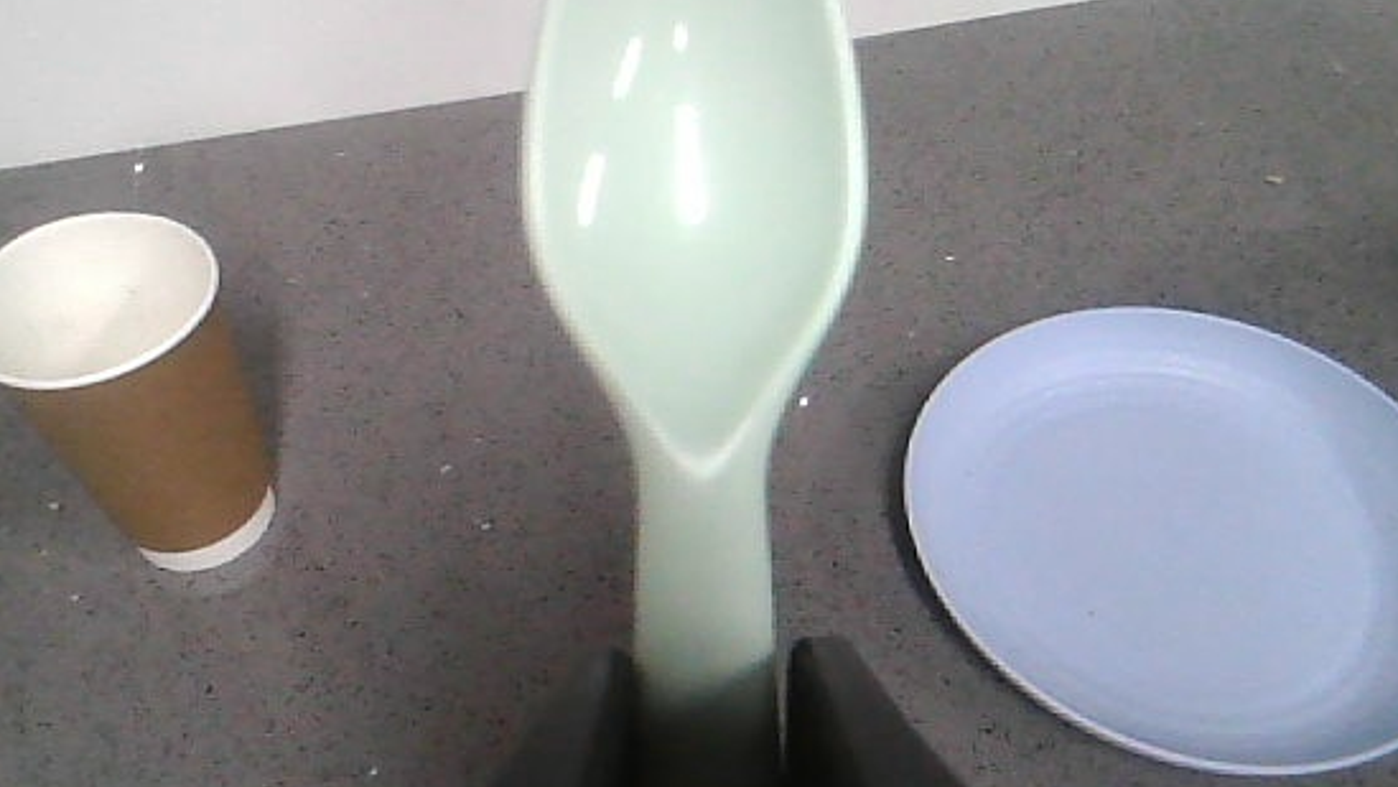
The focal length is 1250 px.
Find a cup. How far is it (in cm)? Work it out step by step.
Position in the image: (95, 317)
Endpoints: (23, 234), (273, 506)
Apparent size = √((273 − 23)² + (506 − 234)²) = 369 px
Actual size ≈ 14.2 cm
Depth = focal length × actual size / apparent size = 1250 × 14.2 / 369 = 48.1 cm
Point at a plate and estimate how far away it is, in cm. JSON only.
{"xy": [1180, 520], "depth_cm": 51.9}
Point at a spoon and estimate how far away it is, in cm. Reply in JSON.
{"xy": [693, 151], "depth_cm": 13.7}
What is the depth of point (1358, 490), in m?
0.526
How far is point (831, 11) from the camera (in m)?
0.144
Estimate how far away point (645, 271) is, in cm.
13.1
